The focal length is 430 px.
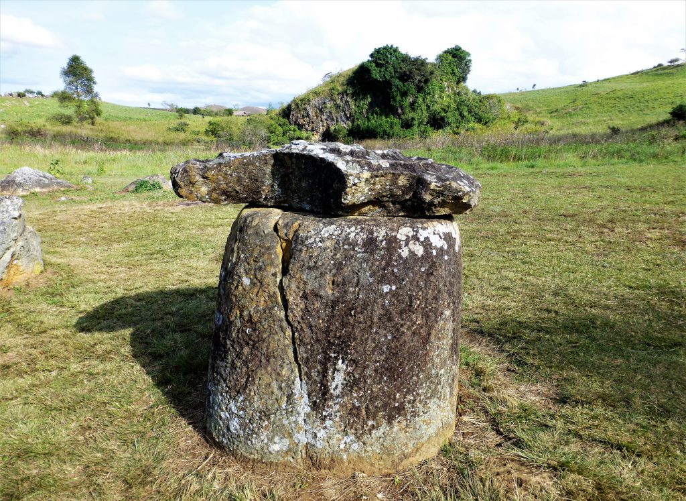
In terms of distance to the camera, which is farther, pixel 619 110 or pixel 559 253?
pixel 619 110

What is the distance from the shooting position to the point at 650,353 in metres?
4.00

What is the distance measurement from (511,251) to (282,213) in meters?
5.45

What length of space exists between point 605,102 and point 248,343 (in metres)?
60.3

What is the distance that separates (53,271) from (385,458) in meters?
6.36

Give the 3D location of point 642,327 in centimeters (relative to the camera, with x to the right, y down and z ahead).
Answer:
(312, 80, 452)

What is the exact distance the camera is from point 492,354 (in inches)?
164

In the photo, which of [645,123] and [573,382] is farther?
[645,123]

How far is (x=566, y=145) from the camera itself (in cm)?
1928

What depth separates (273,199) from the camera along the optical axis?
307 centimetres

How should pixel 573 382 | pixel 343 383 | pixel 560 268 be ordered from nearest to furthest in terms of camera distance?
pixel 343 383, pixel 573 382, pixel 560 268

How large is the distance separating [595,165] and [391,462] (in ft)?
58.8

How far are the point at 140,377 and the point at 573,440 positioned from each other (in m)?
3.47

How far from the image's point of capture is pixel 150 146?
102ft

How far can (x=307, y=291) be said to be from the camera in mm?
2650

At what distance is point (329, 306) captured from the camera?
2631mm

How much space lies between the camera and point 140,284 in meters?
6.26

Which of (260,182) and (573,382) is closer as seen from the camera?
(260,182)

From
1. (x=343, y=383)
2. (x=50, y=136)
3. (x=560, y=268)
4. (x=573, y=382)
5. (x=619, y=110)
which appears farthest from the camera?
(x=619, y=110)

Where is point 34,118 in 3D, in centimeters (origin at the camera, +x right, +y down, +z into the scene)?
(-3906, -1671, 5491)

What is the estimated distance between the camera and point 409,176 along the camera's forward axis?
8.98 feet

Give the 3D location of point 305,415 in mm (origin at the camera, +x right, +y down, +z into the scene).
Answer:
(-232, 1029, 2709)

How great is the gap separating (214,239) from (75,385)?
5173 millimetres
